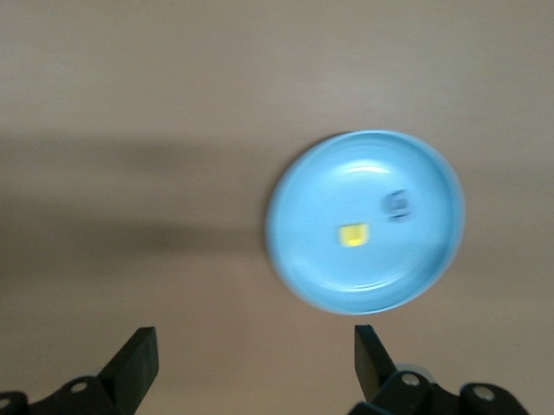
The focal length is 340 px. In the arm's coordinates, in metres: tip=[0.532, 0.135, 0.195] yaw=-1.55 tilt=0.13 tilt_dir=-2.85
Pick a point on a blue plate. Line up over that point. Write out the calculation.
Blue plate: pixel (364, 229)
Where the gripper would land: (259, 220)
Error right in the image ≈ 0.111 m
Error up in the image ≈ -0.011 m
Image right, in the arm's axes = (cos(yaw), sin(yaw)) = (cos(-1.55), sin(-1.55)) = (0.021, -1.000)
Image up, in the arm's axes = (-sin(yaw), cos(yaw)) = (1.000, 0.021)
Move = error right * image right + error up * image up = 0.111 * (0.021, -1.000) + (-0.011) * (1.000, 0.021) = (-0.009, -0.111) m
New position = tip + move = (0.532, 0.135) + (-0.009, -0.111) = (0.523, 0.024) m
Distance to move = sqrt((-0.009)^2 + (-0.111)^2) = 0.111 m
Lined up before moving (within 0.02 m)? 0.111 >= 0.02, so no
